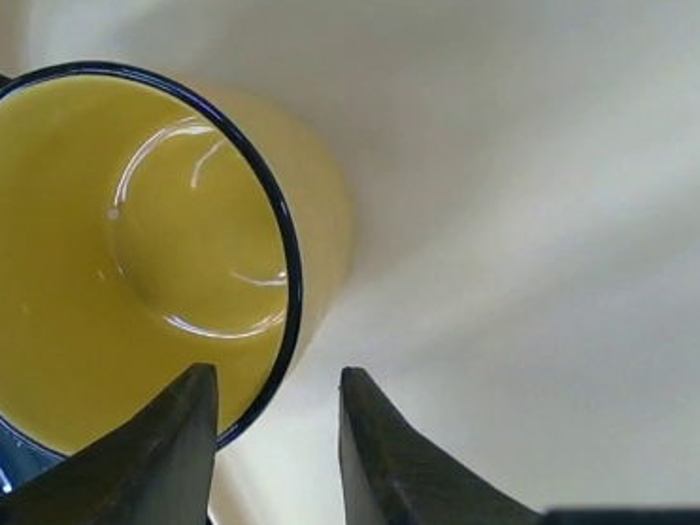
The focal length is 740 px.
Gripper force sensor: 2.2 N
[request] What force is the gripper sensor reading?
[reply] The gripper force sensor reads 2.2 N.
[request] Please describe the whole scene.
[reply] A glossy yellow mug with a dark rim sits on the left side of a pale surface, seen from above. Two dark gripper fingers reach in from the bottom, one of them overlapping the mug. The right side of the surface is mostly empty, with soft shadows across it.
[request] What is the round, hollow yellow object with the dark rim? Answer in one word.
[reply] Mug
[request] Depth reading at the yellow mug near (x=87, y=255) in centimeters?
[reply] About 21 centimetres from the camera.
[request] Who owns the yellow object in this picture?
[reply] I can't tell who owns it from the photo.
